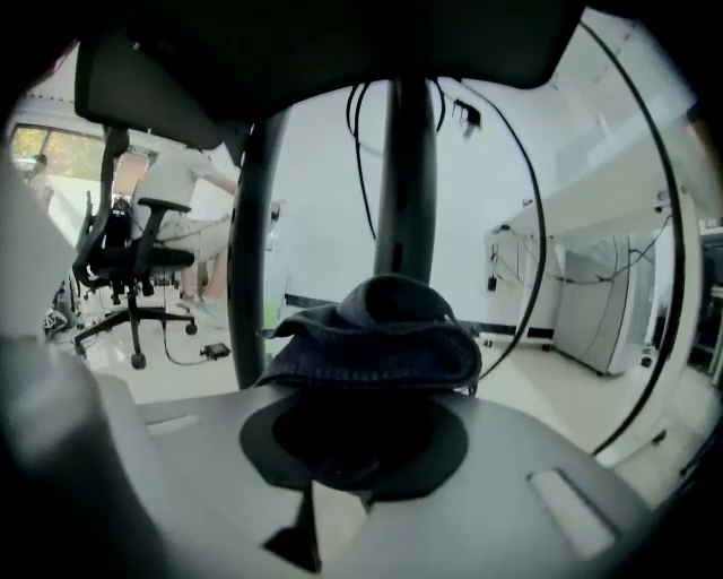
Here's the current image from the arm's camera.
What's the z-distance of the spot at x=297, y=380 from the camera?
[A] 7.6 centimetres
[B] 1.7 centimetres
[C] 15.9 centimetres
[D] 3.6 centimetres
[A]
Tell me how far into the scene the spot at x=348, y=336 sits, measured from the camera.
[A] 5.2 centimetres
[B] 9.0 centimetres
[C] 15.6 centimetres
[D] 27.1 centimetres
[B]
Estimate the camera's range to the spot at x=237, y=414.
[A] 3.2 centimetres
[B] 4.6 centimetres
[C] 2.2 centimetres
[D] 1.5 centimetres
[B]
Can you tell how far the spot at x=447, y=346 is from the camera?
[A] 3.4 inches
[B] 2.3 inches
[A]
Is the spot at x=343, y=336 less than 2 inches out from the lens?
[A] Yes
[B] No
[B]
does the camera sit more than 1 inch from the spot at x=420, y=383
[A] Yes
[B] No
[A]
